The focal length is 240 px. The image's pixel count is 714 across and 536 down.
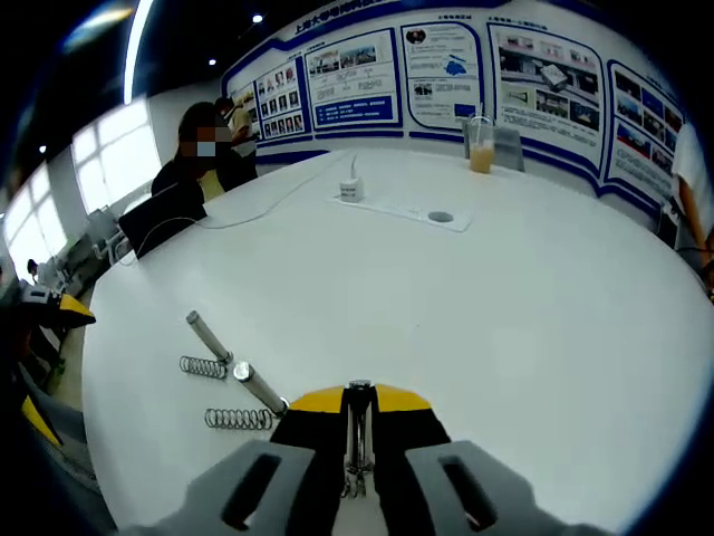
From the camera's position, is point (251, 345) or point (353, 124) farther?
point (353, 124)

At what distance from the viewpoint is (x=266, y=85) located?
231.9 cm

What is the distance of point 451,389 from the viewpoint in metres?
0.144

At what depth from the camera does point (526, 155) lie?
4.424ft

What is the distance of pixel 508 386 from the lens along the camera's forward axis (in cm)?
13.6

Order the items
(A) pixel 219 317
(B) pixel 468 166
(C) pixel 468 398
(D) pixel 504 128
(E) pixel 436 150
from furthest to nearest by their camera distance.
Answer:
1. (E) pixel 436 150
2. (D) pixel 504 128
3. (B) pixel 468 166
4. (A) pixel 219 317
5. (C) pixel 468 398

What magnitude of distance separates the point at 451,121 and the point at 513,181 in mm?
1496

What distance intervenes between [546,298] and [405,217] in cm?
24.0

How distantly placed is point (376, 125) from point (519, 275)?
7.628 ft

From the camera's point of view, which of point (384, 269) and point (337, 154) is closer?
point (384, 269)

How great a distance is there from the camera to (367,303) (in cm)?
22.0

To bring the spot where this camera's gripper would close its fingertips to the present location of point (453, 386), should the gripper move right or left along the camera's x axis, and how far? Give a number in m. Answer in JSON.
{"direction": "right", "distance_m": 0.062}

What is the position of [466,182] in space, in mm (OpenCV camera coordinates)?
(260, -231, 504)

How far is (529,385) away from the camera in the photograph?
0.430 feet

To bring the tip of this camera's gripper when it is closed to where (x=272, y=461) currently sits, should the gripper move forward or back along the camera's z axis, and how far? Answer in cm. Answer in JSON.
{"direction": "back", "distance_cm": 7.5}

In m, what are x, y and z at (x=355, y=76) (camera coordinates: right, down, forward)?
(-0.059, -2.002, 1.722)

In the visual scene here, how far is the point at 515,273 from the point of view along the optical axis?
0.233 m

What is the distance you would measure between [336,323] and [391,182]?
0.410 meters

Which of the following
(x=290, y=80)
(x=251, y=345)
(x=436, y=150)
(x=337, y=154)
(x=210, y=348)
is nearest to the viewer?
(x=210, y=348)

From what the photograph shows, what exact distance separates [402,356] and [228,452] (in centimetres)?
15.3

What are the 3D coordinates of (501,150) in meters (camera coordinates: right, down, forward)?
(0.923, -0.829, 1.179)

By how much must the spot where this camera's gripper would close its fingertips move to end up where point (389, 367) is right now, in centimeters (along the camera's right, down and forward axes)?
(1.7, 0.7, 3.9)

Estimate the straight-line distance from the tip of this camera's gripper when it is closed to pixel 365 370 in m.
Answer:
0.041

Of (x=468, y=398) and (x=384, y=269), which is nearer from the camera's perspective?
(x=468, y=398)

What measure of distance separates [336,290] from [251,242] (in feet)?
0.636

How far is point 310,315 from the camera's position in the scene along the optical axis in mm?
213

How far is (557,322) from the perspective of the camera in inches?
6.68
